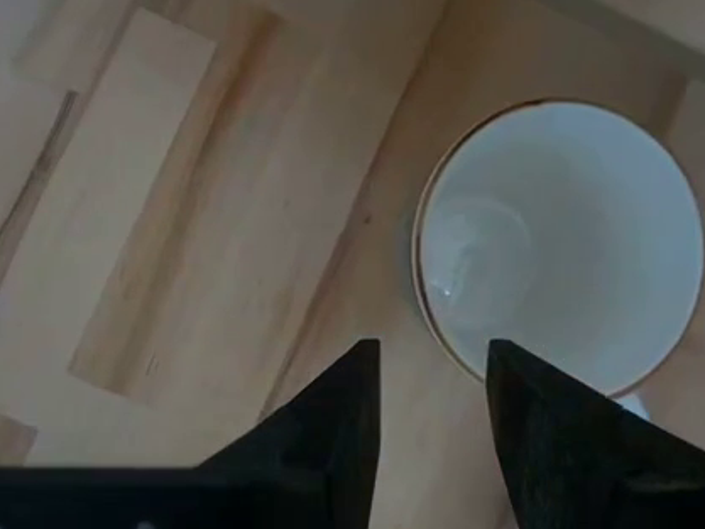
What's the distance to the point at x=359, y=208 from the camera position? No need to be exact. 11 inches.
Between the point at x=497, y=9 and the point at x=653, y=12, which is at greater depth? The point at x=497, y=9.
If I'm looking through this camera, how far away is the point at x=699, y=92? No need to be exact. 11 inches.
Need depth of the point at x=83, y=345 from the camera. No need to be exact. 11 inches.
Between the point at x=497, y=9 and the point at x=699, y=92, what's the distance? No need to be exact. 5 inches.
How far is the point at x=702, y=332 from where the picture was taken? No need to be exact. 11 inches.
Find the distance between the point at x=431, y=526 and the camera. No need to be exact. 11 inches.
